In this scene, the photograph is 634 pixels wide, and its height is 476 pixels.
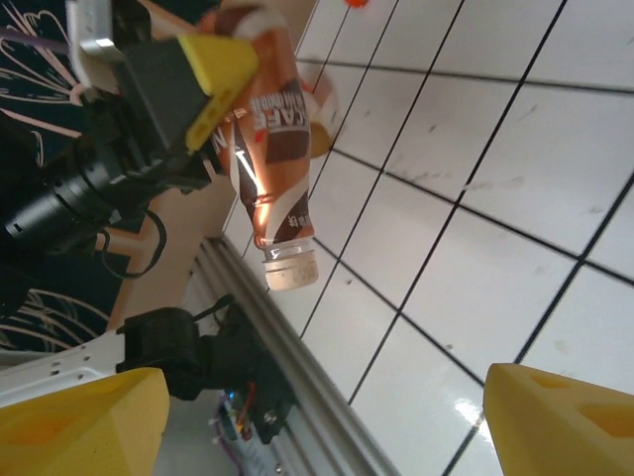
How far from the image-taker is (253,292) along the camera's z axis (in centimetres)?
53.5

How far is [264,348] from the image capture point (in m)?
0.471

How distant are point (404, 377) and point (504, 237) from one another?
0.132m

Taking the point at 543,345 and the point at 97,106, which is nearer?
the point at 97,106

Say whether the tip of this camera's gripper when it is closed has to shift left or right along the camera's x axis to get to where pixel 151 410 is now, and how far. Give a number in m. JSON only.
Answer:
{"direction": "left", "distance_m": 0.038}

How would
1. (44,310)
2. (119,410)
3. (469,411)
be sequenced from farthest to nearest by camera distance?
1. (44,310)
2. (469,411)
3. (119,410)

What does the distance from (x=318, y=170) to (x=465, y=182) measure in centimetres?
20.9

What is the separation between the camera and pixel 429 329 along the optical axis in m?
0.303

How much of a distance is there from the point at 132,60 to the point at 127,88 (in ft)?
0.049

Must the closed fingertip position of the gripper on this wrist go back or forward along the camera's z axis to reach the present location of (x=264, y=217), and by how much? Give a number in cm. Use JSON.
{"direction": "forward", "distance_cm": 13.7}

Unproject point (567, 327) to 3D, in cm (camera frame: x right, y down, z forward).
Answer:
(14.7, 5.0, 22.8)

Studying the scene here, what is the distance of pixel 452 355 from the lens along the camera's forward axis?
0.282 meters

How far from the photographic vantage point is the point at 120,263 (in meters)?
0.681

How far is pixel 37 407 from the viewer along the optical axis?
70mm

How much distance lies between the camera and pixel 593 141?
23.9cm

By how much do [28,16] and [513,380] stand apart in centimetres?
67.4

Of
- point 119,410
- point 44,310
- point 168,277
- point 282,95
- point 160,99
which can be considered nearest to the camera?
point 119,410

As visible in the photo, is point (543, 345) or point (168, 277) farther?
point (168, 277)

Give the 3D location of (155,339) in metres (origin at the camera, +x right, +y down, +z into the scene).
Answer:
(-0.164, 0.099, 0.396)

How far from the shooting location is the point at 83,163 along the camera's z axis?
0.238 meters

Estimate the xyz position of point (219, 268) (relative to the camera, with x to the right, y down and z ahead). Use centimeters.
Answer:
(-16.1, 4.3, 64.6)

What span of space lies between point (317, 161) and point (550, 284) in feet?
1.011

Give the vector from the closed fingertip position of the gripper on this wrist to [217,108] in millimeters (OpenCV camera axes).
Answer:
(-56, -107, 118)

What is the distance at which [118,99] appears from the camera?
22.2 centimetres

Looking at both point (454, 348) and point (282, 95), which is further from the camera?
point (454, 348)

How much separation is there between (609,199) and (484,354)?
0.122 meters

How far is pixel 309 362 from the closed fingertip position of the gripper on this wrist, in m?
0.325
